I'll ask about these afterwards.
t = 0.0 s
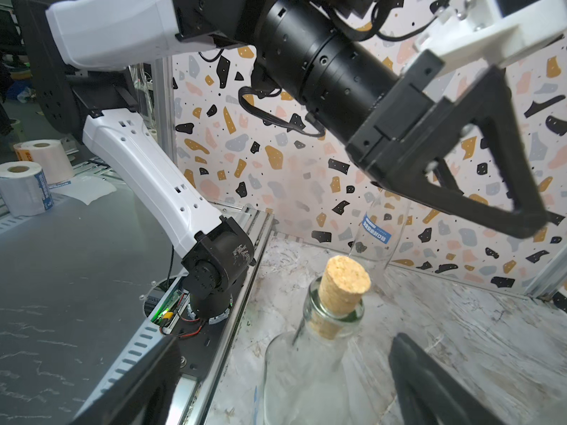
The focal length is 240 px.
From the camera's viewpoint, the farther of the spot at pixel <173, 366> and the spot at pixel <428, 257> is the spot at pixel <428, 257>.
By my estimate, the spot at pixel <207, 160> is 629 mm from the camera.
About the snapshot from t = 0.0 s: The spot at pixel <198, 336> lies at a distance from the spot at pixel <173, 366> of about 294 mm.
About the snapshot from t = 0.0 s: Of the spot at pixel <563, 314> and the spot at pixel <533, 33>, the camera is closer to the spot at pixel <533, 33>.
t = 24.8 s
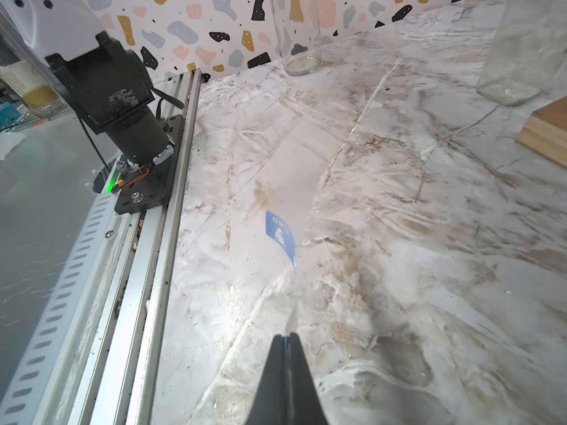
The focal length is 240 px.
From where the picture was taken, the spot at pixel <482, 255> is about 184 mm away.
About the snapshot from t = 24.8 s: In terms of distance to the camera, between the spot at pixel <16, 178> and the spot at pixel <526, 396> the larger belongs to the spot at pixel <16, 178>.
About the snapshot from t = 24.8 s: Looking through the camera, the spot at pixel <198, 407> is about 167 mm away.
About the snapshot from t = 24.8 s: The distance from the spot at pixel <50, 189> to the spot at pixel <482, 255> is 564 mm.
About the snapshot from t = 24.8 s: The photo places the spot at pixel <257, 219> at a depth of 256 mm.
